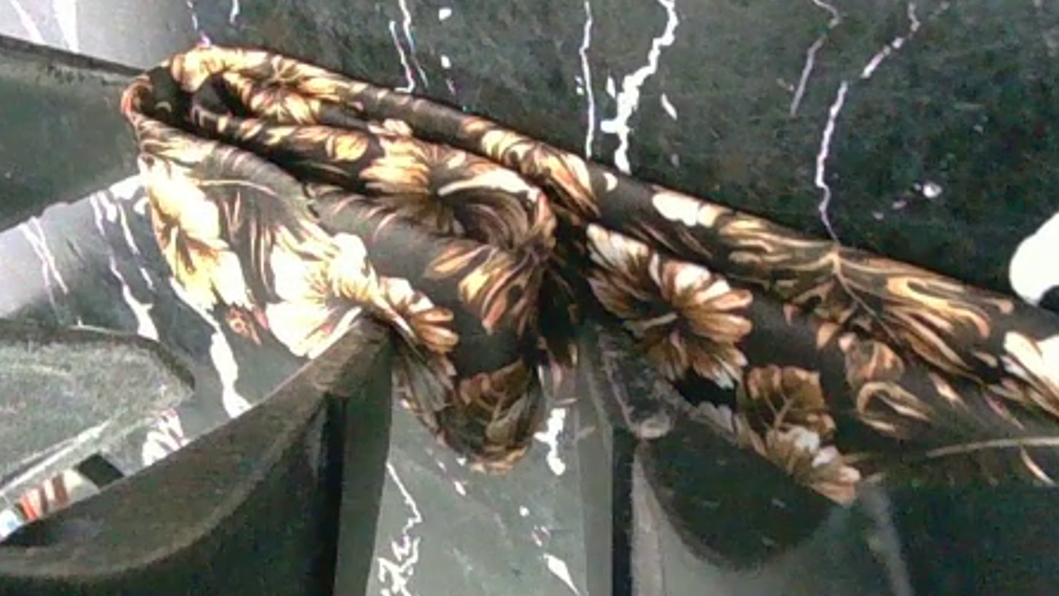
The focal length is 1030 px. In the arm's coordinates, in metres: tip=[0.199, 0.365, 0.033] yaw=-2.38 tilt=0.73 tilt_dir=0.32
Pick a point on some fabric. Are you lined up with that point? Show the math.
Fabric: at (350, 205)
Where the gripper would land if it went straight down: (477, 343)
Offset right in the image ≈ -0.017 m
Offset up in the image ≈ 0.021 m
Image right, in the arm's axes = (cos(yaw), sin(yaw)) = (cos(-2.38), sin(-2.38)) = (-0.724, -0.690)
Image up, in the arm's axes = (-sin(yaw), cos(yaw)) = (0.690, -0.724)
Move = offset right * image right + offset up * image up = -0.017 * (-0.724, -0.690) + 0.021 * (0.690, -0.724) = (0.027, -0.003) m
New position = tip + move = (0.199, 0.365) + (0.027, -0.003) = (0.226, 0.362) m
Length of the move = sqrt(0.027^2 + (-0.003)^2) = 0.027 m
Lined up (within 0.02 m)? 0.027 >= 0.02, so no
